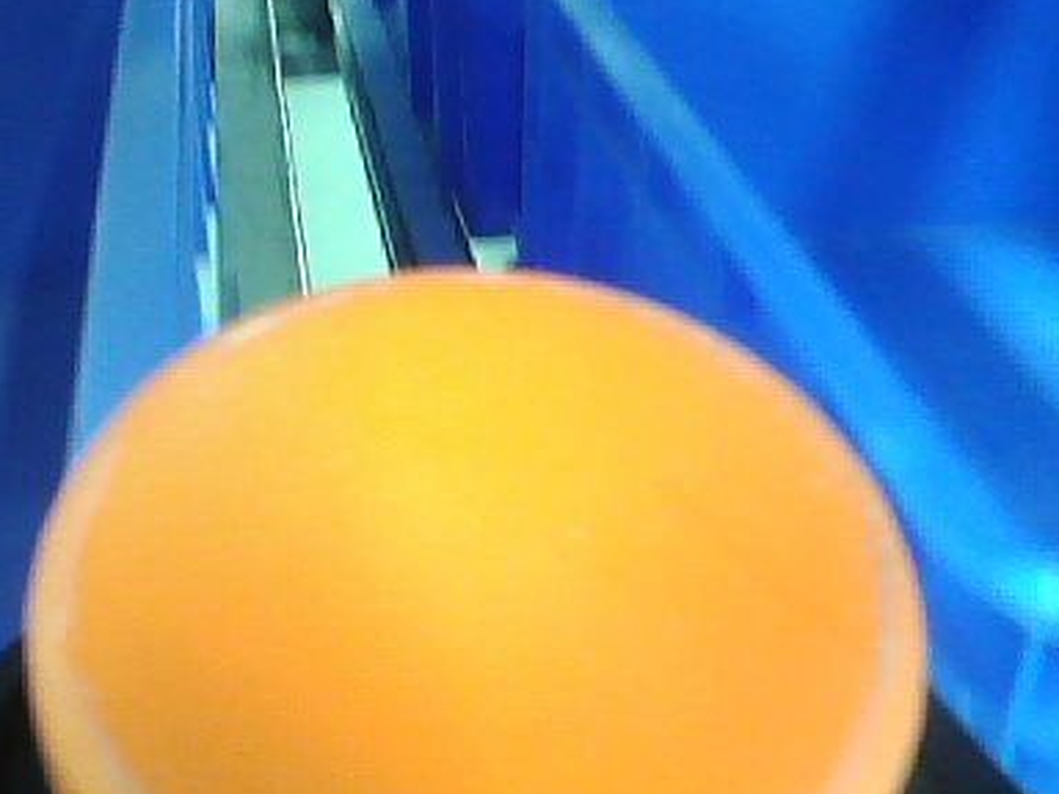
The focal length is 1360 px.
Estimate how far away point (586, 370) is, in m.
0.09
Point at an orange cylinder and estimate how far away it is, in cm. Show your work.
Position in the image: (478, 605)
Opposite edges: (26, 656), (925, 656)
Span in pixels = 925 - 26 = 899 px
Physical span: about 4.9 cm
Distance = focal length * physical span / span in pixels = 1360 * 4.9 / 899 = 7.4 cm
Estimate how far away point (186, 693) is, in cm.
7.1
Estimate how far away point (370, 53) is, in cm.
85.2
